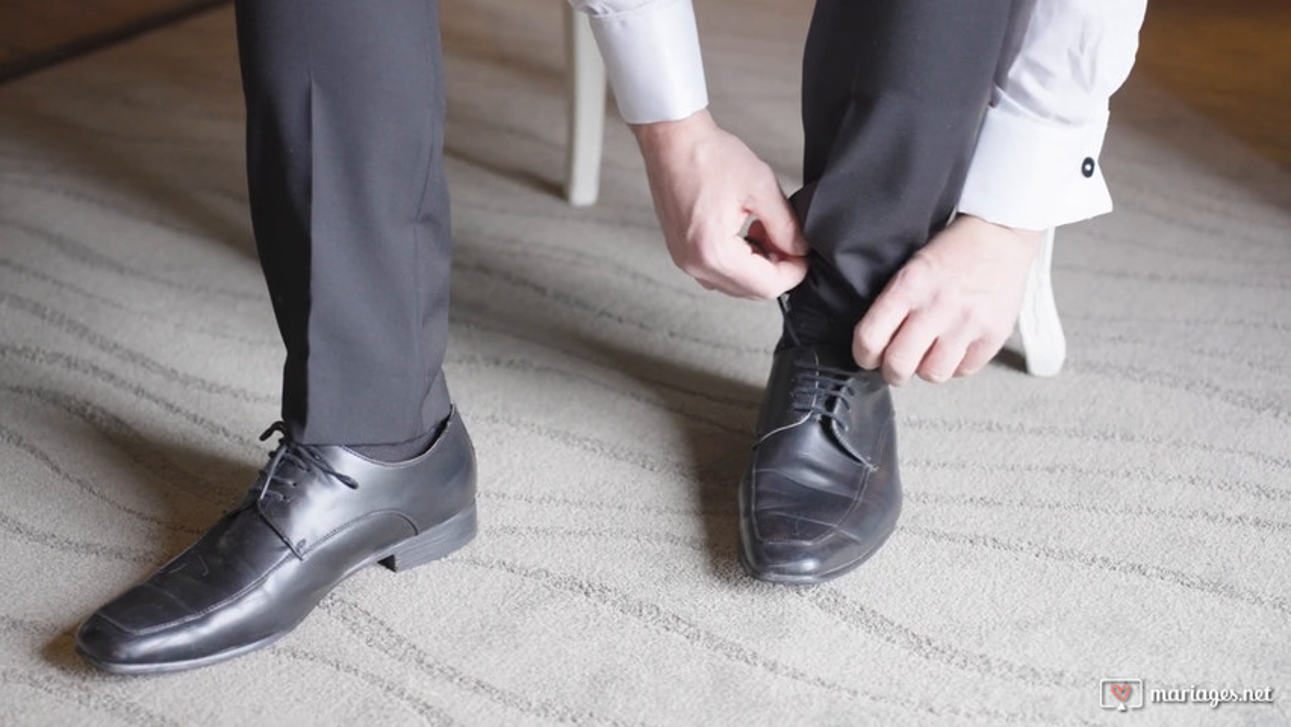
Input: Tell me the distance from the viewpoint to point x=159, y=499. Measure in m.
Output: About 1.30 meters
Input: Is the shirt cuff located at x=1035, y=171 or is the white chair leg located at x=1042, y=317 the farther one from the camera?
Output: The white chair leg
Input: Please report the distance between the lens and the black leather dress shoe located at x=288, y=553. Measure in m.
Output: About 1.17 meters
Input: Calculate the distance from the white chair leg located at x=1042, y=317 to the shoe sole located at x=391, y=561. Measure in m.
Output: About 0.53 meters
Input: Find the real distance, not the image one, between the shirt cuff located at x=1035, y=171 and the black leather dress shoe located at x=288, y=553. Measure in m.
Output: About 0.52 meters
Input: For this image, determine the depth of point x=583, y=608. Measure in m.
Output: About 1.21 meters
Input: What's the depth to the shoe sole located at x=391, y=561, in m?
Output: About 1.24 meters
